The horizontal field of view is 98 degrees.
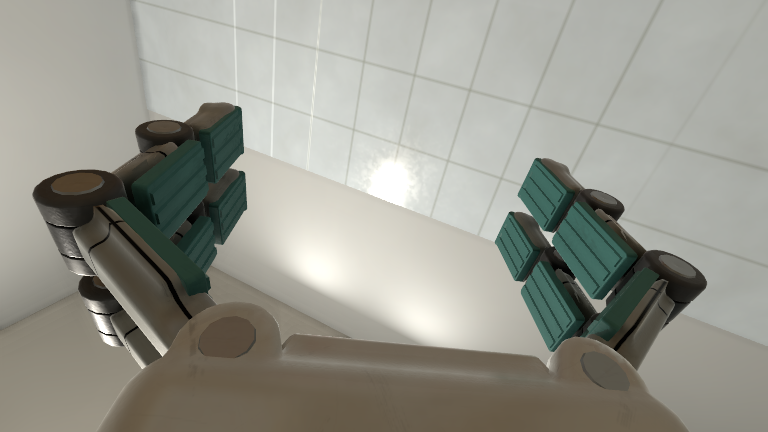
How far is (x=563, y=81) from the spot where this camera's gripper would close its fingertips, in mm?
1067

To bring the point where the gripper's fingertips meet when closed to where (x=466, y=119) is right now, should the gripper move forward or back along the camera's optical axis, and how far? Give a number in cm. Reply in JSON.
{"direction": "forward", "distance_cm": 99.4}

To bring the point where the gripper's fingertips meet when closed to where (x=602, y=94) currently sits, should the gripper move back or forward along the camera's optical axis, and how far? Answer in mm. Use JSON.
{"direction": "forward", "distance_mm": 817}

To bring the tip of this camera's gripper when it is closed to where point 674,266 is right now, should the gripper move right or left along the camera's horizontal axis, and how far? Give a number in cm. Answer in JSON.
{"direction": "right", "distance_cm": 7.6}

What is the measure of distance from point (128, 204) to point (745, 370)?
1718mm

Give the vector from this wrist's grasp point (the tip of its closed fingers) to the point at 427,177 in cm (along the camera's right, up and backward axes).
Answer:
(16.7, 13.3, -113.6)

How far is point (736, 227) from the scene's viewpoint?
3.168ft

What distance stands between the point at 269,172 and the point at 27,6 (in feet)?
3.348

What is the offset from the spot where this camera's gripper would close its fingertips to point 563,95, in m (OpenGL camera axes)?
(0.539, 0.348, -0.855)

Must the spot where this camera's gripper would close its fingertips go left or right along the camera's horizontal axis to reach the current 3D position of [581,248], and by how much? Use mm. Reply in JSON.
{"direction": "right", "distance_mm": 63}

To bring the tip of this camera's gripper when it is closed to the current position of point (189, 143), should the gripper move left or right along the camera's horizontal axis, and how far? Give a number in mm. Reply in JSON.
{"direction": "left", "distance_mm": 57}

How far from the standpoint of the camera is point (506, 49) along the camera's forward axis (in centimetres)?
101.4

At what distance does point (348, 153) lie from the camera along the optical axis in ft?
4.530

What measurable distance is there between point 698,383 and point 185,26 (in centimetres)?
245.6

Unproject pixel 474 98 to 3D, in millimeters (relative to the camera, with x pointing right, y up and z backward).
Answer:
(299, 389, -1105)

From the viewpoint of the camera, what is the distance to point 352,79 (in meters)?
1.246

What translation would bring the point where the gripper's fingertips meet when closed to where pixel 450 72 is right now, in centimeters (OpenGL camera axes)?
(21.9, 45.9, -95.4)

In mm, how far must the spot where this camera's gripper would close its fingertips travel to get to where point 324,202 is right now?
1423

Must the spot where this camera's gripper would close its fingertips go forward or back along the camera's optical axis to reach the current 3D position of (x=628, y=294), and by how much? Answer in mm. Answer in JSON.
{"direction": "back", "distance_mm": 71}

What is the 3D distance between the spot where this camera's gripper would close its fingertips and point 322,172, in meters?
1.363
